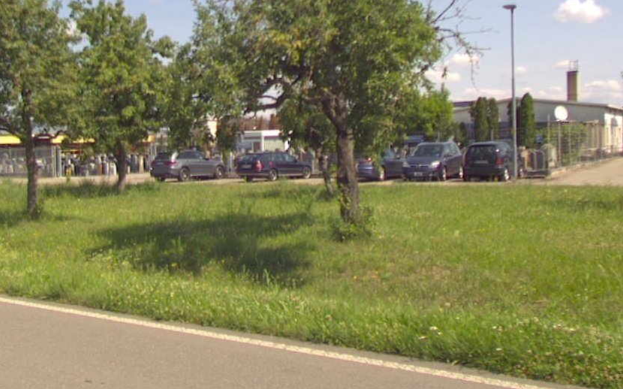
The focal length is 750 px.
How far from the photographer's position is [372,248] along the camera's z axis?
1116cm

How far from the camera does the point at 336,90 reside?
11.0m

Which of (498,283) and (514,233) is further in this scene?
(514,233)

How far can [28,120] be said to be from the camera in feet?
51.3

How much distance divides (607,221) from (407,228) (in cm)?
314

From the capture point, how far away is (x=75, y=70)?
1553cm

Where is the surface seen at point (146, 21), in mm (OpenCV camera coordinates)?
(-5235, -5347, 23144)

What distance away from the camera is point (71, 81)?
49.0 ft

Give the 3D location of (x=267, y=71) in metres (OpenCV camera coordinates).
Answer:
(-0.60, -1.61, 10.08)

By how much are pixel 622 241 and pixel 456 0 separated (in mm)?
3975

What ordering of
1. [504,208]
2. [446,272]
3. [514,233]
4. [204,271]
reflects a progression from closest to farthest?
[446,272], [204,271], [514,233], [504,208]

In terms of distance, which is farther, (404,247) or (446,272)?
(404,247)

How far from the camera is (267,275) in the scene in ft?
34.4

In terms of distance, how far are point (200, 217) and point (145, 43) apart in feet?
31.1

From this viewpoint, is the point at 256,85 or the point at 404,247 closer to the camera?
the point at 256,85

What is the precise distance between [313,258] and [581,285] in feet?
11.7

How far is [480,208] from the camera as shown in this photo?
16618 millimetres

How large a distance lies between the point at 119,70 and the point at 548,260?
47.1 feet

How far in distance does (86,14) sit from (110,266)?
1300 centimetres

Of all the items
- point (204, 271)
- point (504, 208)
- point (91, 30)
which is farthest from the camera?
point (91, 30)

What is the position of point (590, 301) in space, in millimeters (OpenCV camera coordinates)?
(2903, 1085, 8493)

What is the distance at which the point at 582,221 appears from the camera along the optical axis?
44.7 ft

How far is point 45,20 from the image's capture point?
14823mm
